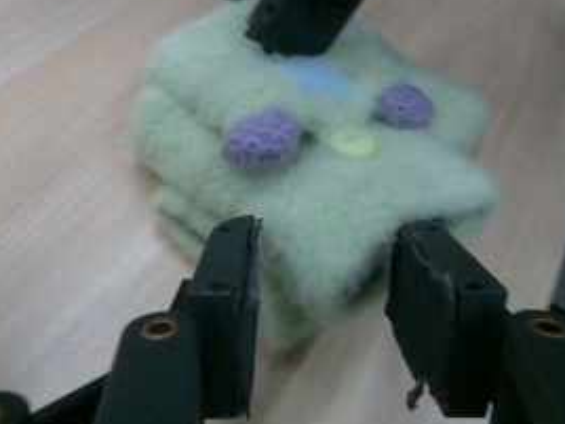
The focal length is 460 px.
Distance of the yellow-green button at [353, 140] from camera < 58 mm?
no
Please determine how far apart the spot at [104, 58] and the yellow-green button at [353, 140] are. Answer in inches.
about 4.0 in
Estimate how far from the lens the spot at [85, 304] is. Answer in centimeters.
about 12.2 cm
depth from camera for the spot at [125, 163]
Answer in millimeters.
about 146 mm
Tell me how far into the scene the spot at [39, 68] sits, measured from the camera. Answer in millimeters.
about 159 mm
